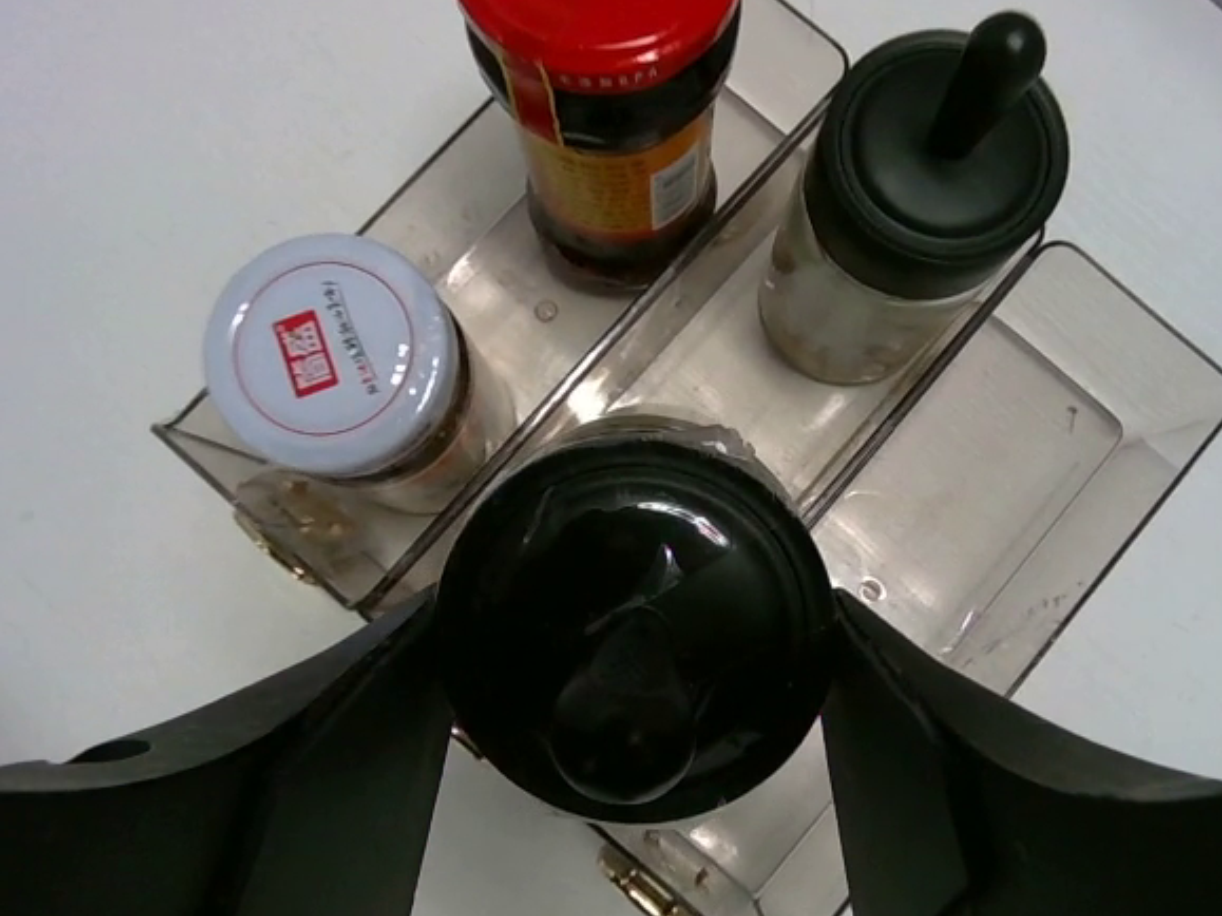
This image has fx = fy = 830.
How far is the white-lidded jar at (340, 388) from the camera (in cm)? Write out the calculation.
True size ≈ 5.8 cm
Edges: (268, 461), (436, 294)
Apparent size = √((436 − 268)² + (461 − 294)²) = 237 px
Depth = focal length × true size ÷ apparent size = 830 × 5.8 ÷ 237 = 20.3 cm
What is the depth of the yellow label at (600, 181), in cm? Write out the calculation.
True size ≈ 5.3 cm
Edges: (535, 190), (710, 168)
Apparent size = √((710 − 535)² + (190 − 168)²) = 176 px
Depth = focal length × true size ÷ apparent size = 830 × 5.3 ÷ 176 = 25.0 cm
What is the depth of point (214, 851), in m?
0.068
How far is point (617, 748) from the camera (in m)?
0.103
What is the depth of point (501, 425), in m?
0.280
